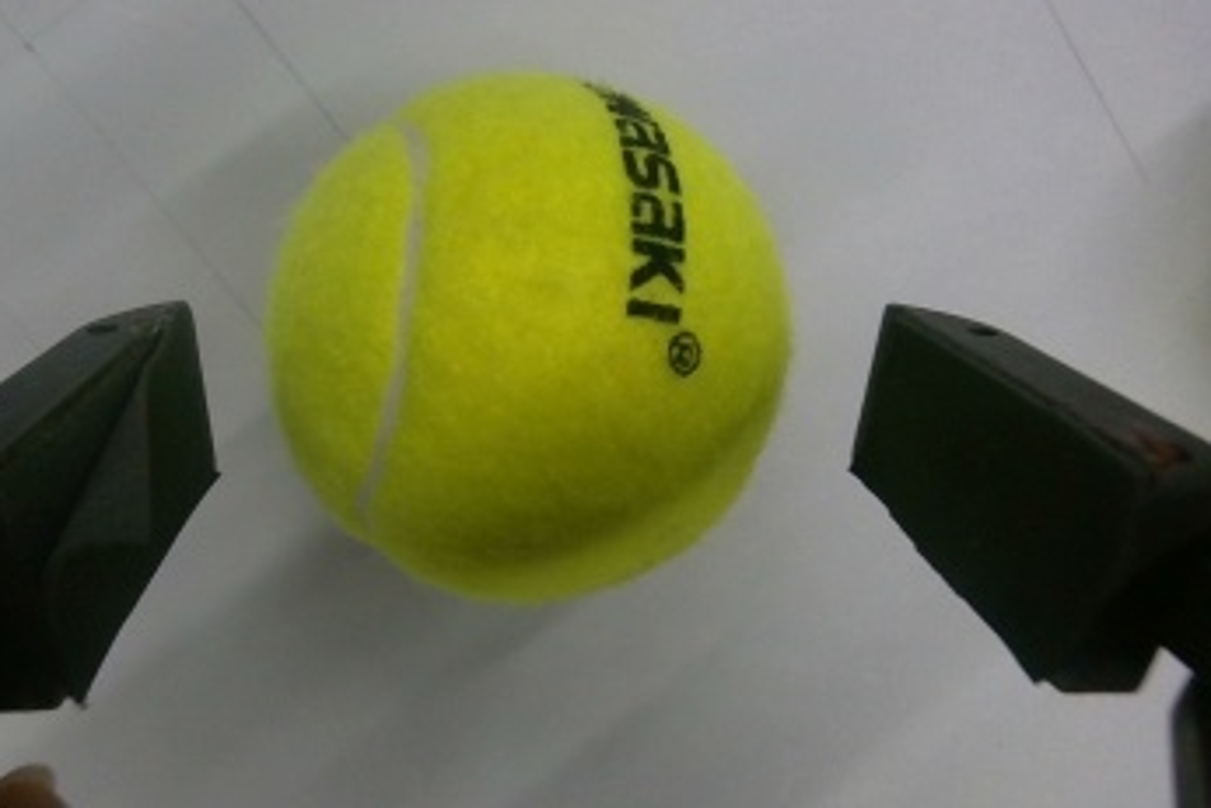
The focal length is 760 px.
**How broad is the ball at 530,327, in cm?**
The ball at 530,327 measures 5.8 cm across.

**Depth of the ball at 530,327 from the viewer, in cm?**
In this image, the depth of the ball at 530,327 is roughly 7.2 cm.

